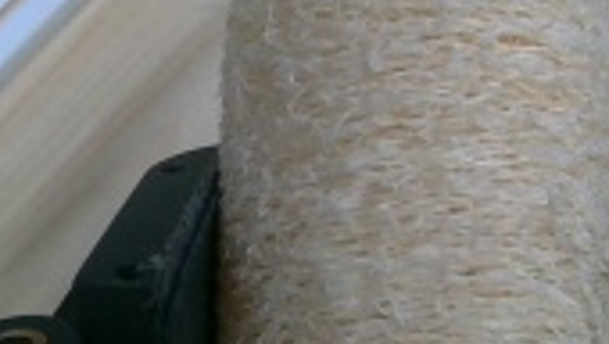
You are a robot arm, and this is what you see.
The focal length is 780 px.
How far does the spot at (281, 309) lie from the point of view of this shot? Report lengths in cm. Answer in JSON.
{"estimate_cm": 6.4}
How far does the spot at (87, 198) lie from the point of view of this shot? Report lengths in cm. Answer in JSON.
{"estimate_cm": 16.2}
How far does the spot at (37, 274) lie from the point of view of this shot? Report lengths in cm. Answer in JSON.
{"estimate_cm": 15.5}
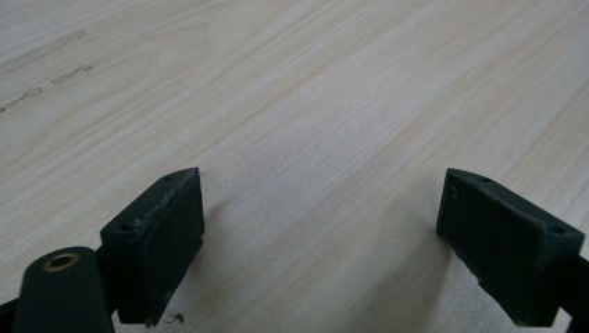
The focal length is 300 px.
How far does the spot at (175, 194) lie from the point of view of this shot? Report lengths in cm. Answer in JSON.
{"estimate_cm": 7.6}
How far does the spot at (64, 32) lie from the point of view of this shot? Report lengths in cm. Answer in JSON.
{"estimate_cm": 15.3}
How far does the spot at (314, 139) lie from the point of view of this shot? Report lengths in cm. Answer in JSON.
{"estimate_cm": 12.1}
